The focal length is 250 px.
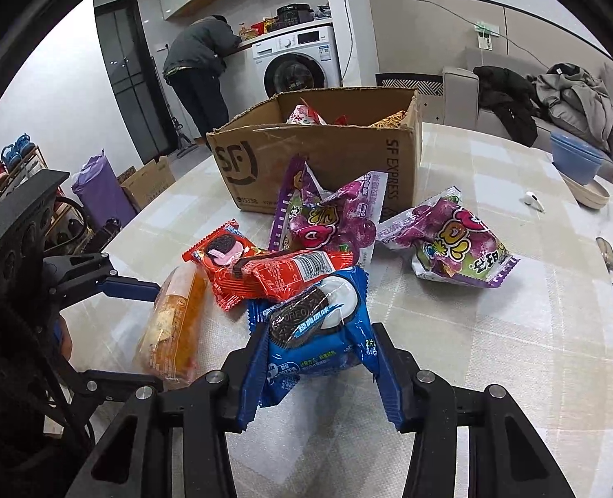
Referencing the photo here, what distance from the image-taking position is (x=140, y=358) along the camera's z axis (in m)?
0.145

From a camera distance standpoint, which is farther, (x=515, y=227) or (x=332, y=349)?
(x=515, y=227)

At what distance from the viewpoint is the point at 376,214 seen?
0.591 feet

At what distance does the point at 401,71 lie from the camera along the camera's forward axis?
1620 millimetres

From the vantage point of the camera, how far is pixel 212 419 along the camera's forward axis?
54 mm

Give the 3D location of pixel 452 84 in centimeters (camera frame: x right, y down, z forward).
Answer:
(74.9, -89.9, 94.2)

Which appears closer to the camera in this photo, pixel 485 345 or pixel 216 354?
pixel 485 345

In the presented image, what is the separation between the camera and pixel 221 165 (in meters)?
0.259

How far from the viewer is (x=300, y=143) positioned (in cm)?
19.7

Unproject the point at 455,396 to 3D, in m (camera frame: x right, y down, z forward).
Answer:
(0.047, 0.046, 0.058)

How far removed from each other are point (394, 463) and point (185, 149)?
10.088 feet

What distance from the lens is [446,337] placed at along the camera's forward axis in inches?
5.69

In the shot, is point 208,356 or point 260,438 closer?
point 260,438

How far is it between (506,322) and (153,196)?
5.854 feet

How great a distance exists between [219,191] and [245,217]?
0.109 meters

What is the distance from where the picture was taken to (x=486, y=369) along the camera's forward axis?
0.389ft

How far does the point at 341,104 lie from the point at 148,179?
1530 mm

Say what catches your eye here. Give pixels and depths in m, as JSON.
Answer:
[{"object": "blue foil Oreo packet", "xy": [312, 324], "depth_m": 0.105}]
